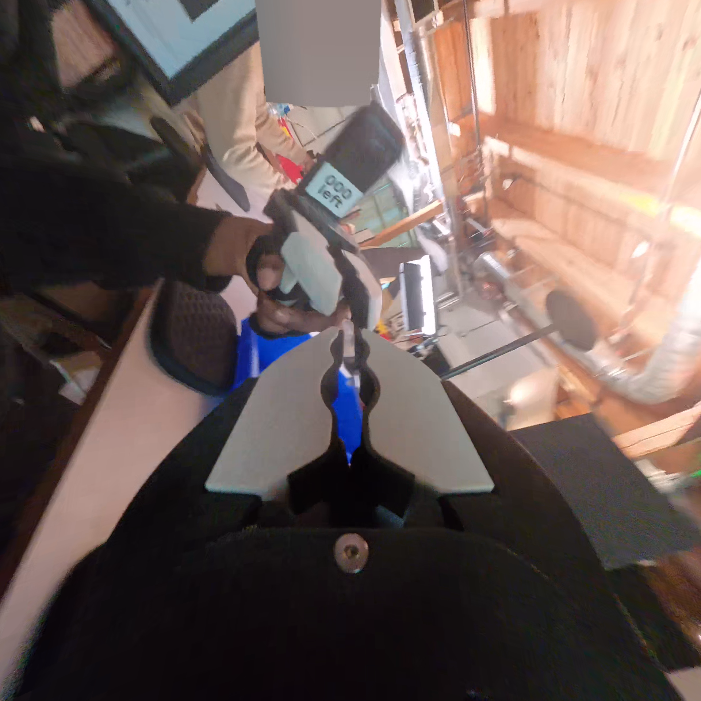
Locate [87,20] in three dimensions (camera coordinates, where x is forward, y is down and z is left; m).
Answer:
(1.797, -2.018, 1.610)

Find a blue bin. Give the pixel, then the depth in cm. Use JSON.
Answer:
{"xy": [265, 352], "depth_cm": 52.7}

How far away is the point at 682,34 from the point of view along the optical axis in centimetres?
190.9

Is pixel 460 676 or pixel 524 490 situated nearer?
pixel 460 676

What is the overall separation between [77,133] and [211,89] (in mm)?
394

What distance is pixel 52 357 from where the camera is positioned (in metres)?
0.90

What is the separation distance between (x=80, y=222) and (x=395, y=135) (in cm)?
26.7

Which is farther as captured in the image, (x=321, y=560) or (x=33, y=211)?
(x=33, y=211)

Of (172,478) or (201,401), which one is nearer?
(172,478)

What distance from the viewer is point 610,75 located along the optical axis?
244.5 cm

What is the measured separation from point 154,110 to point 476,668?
1152 millimetres

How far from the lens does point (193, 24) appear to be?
14.33 inches

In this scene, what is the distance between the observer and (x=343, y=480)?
0.357ft

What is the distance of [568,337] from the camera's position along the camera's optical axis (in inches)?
70.37

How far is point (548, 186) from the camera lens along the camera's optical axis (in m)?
3.72

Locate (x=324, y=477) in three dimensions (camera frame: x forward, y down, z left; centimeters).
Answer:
(7.2, 3.1, 0.6)

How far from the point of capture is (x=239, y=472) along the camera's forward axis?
0.07m

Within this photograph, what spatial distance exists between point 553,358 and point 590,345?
3.81m
